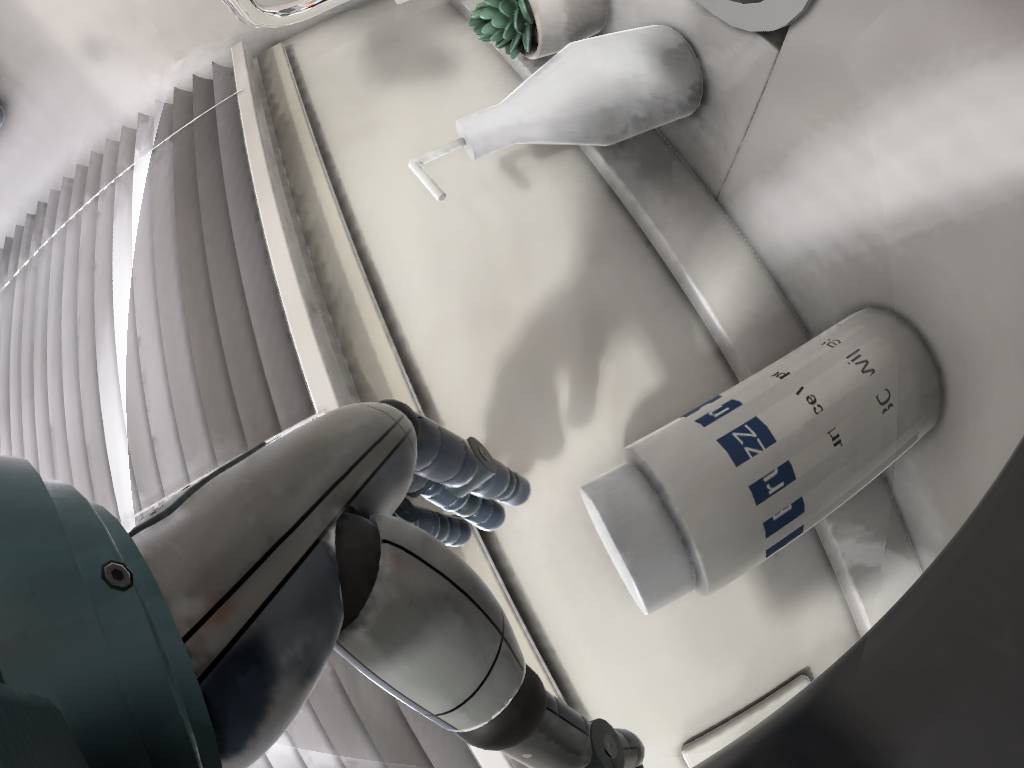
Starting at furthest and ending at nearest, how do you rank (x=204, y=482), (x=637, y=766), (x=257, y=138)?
1. (x=257, y=138)
2. (x=637, y=766)
3. (x=204, y=482)

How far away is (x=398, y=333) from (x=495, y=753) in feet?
0.783

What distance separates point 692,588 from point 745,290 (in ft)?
0.574

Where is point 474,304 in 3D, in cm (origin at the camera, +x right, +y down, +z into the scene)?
(-2.3, -4.8, 29.2)

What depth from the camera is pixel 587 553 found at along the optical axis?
0.818 feet

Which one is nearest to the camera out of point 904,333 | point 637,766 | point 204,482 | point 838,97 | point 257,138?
point 204,482

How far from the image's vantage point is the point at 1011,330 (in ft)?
0.372

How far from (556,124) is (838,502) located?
0.220 meters

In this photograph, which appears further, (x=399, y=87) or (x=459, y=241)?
(x=399, y=87)

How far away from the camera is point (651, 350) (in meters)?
0.275

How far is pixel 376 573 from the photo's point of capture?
0.248 ft

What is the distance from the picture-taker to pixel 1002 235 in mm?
103

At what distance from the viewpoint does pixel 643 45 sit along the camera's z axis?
20.9cm

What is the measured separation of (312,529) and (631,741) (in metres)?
0.108

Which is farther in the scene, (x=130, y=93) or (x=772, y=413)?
(x=130, y=93)

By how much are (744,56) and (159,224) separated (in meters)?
0.405

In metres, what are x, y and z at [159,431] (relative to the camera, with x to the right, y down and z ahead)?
(-0.221, 0.030, 0.253)

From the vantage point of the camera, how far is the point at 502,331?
0.938ft

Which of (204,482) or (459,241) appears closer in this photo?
(204,482)

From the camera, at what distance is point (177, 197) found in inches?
11.80

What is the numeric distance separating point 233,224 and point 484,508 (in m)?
0.252

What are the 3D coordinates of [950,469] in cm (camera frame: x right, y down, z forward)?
(21.3, 4.1, 16.9)

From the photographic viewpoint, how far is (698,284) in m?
0.264
